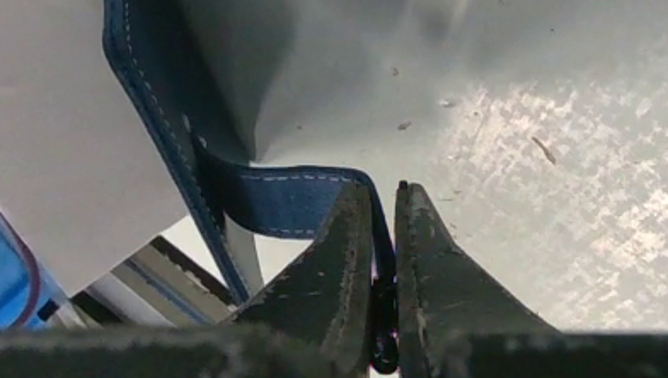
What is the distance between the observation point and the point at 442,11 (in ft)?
0.442

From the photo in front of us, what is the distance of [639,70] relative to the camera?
115 millimetres

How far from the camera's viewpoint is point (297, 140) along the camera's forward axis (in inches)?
8.32

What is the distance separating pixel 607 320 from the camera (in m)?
0.178

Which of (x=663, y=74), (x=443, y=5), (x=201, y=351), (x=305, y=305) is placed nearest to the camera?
(x=201, y=351)

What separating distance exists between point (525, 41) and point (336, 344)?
76 millimetres

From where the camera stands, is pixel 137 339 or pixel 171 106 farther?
pixel 171 106

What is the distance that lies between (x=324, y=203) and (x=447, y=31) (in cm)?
4.3

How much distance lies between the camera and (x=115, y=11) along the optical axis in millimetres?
149

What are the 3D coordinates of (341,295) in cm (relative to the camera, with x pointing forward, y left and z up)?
(8.9, -0.1, -1.2)

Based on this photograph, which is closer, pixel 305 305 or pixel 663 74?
pixel 305 305

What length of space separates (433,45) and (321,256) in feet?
0.194

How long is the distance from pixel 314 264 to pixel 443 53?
0.062 meters

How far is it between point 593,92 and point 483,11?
0.024 meters

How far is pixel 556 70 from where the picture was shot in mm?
127

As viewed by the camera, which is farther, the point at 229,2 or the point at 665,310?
the point at 229,2

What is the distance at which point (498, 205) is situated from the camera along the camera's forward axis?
0.171m

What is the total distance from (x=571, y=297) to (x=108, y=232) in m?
0.118

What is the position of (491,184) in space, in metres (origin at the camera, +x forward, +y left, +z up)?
(0.167, -0.036, 0.001)

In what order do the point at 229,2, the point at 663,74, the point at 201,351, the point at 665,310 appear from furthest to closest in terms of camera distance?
the point at 229,2, the point at 665,310, the point at 663,74, the point at 201,351

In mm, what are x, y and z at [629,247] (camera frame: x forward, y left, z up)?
(152, -62, -12)

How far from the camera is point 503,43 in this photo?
0.131 metres

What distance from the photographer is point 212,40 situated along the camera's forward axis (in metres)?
0.199
